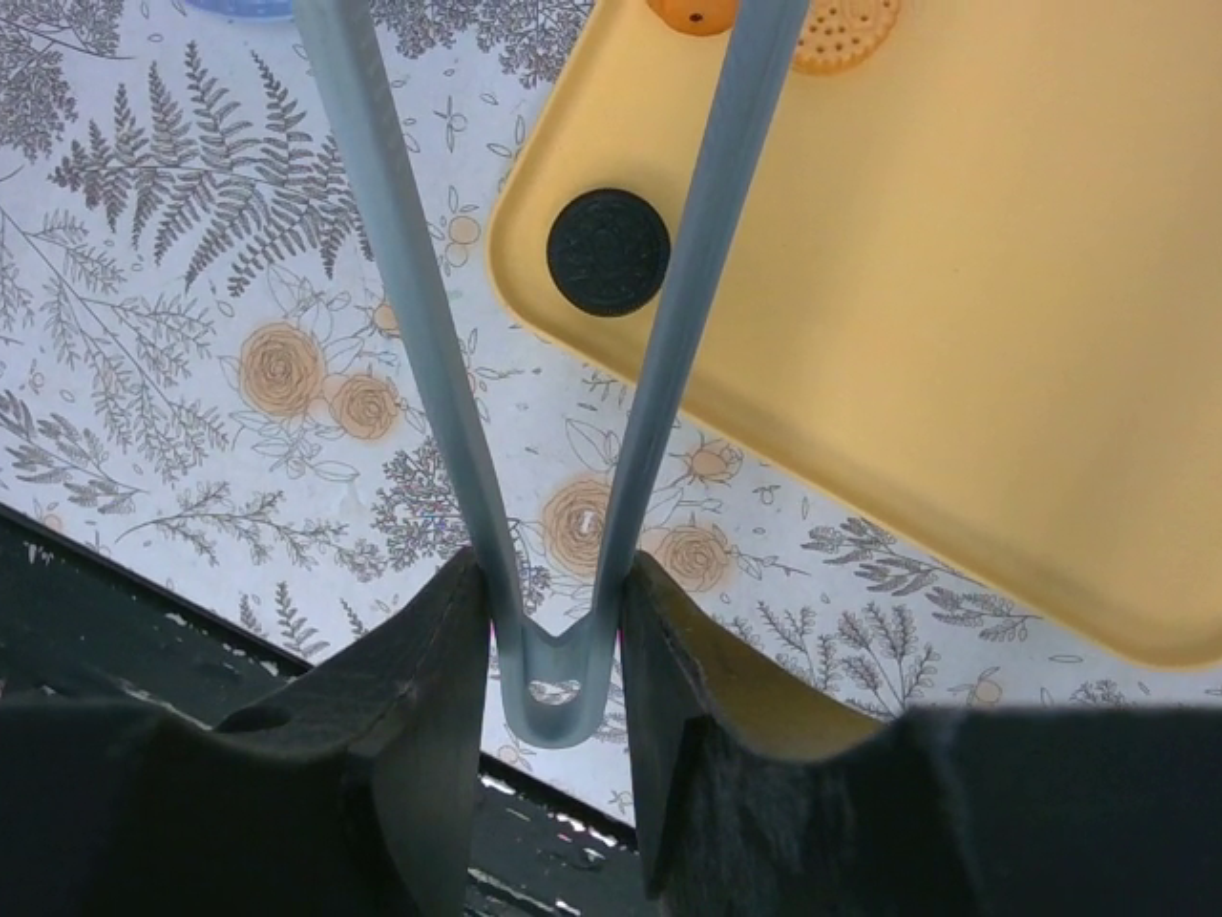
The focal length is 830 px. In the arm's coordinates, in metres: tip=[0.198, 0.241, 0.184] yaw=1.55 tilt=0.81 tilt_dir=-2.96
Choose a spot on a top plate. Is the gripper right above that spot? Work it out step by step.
Top plate: pixel (1032, 339)
Where the gripper would land: (654, 475)
Error right in the picture ≈ 0.134 m
Error up in the picture ≈ 0.051 m
Picture right, in the arm's axes = (cos(yaw), sin(yaw)) = (cos(1.55), sin(1.55)) = (0.021, 1.000)
Picture up, in the arm's axes = (-sin(yaw), cos(yaw)) = (-1.000, 0.021)
Move = error right × picture right + error up × picture up = 0.134 × (0.021, 1.000) + 0.051 × (-1.000, 0.021) = (-0.048, 0.135) m
Goal = tip + move = (0.198, 0.241) + (-0.048, 0.135) = (0.150, 0.376) m
Distance to move = √((-0.048)² + 0.135²) = 0.143 m
Lined up (within 0.02 m)? 0.143 ≥ 0.02, so no
